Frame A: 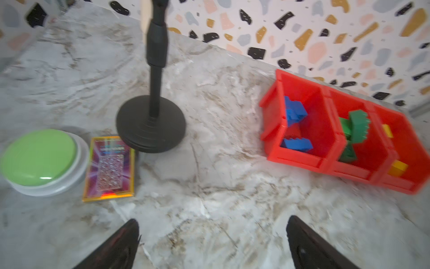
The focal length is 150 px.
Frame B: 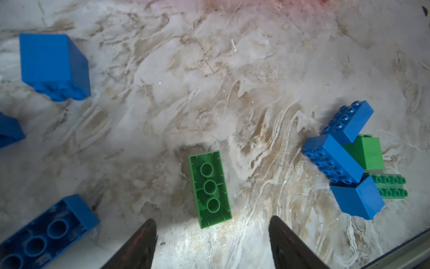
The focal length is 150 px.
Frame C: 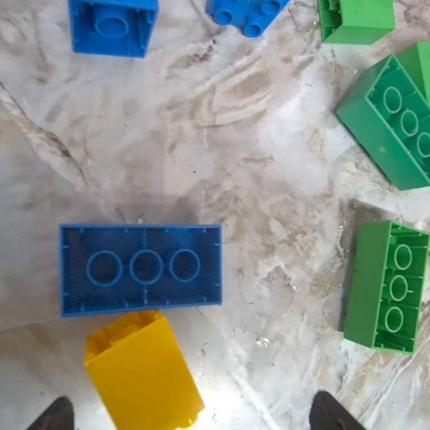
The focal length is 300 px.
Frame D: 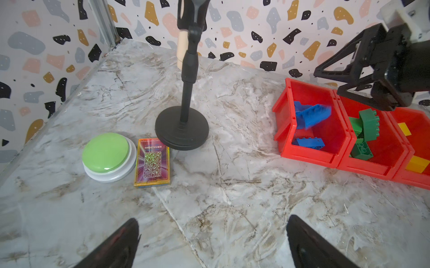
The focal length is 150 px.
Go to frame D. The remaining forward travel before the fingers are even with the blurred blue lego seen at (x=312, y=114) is 0.243 m.
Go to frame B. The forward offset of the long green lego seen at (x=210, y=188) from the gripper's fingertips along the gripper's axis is 0.053 m.
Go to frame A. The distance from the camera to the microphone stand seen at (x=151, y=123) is 0.246 m.
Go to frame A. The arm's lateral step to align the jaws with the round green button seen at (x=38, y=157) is 0.214 m left.
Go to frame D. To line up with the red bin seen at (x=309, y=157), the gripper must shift right.
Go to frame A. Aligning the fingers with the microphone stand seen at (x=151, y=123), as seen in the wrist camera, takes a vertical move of 0.003 m up.
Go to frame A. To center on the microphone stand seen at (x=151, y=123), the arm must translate left.
